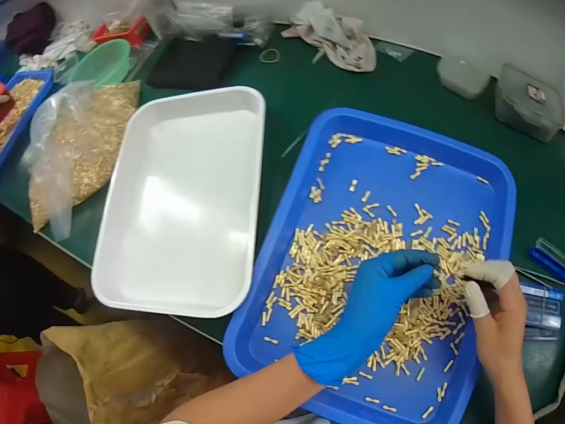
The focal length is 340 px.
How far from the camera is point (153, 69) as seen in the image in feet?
1.989

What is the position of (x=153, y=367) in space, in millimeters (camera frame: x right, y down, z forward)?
(-330, 404, 761)

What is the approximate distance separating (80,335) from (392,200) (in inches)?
29.07

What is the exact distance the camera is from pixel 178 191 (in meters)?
0.568

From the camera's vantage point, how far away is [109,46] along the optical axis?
62.5 cm

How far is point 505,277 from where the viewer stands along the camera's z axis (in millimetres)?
276

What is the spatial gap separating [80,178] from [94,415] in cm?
52.9

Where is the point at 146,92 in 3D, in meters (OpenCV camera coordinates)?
(-0.262, -0.249, 0.605)

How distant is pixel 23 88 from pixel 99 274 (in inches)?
28.66

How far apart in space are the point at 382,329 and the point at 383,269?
0.185 ft

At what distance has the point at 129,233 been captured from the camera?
1.638 ft

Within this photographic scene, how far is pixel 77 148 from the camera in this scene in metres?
0.504

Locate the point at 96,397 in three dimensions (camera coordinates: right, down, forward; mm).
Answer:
(-408, 410, 580)

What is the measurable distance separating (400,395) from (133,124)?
1.849 feet

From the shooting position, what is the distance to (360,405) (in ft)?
1.098

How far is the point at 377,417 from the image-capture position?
0.323 metres

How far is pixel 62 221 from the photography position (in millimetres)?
471
